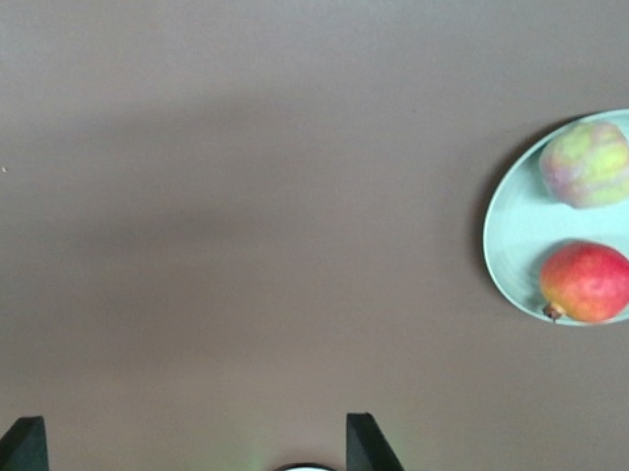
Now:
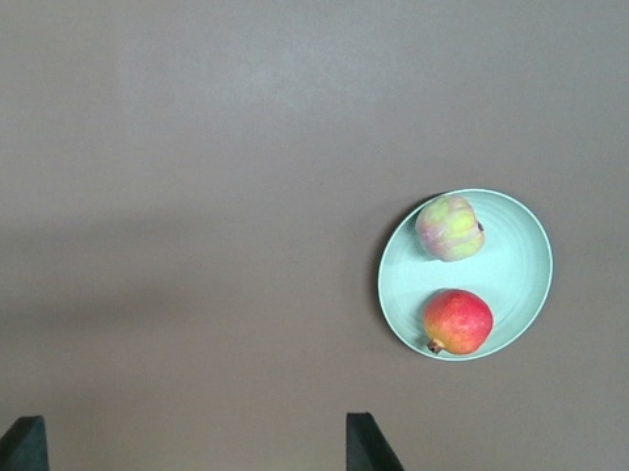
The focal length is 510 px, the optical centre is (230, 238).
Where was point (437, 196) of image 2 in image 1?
[576, 121]
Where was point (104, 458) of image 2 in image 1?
[171, 409]
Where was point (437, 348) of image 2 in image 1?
[556, 314]
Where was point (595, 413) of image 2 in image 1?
out of view
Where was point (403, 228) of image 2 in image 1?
[522, 165]
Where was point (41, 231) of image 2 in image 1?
[85, 180]
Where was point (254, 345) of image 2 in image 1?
[328, 302]
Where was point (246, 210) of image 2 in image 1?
[317, 148]
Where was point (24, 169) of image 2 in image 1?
[59, 111]
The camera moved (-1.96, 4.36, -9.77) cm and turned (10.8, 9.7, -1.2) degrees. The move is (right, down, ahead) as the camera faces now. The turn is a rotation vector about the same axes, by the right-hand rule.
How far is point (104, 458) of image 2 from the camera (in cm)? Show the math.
In image 1: (171, 409)
Lens distortion: small
Without the rotation = (171, 409) rotated by (-10.8, -9.7, 1.2) degrees = (66, 531)
Disparity in y = 531 - 458 = 73 px
Pixels from centre = 531 - 238 = 293 px
Depth = (focal length · move down - pixels from centre · move ahead) / disparity = (510 · 4.36 - 293 · (-9.77)) / 73 = (2223.6 - (-2862.61)) / 73 = 5086.21 / 73 = 69.7 cm
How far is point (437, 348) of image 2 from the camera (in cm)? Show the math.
In image 1: (556, 314)
Lens distortion: small
Without the rotation = (556, 314) rotated by (-10.8, -9.7, 1.2) degrees = (454, 411)
Disparity in y = 411 - 348 = 63 px
Pixels from centre = 411 - 238 = 173 px
Depth = (focal length · move down - pixels from centre · move ahead) / disparity = (510 · 4.36 - 173 · (-9.77)) / 63 = (2223.6 - (-1690.21)) / 63 = 3913.81 / 63 = 62.1 cm
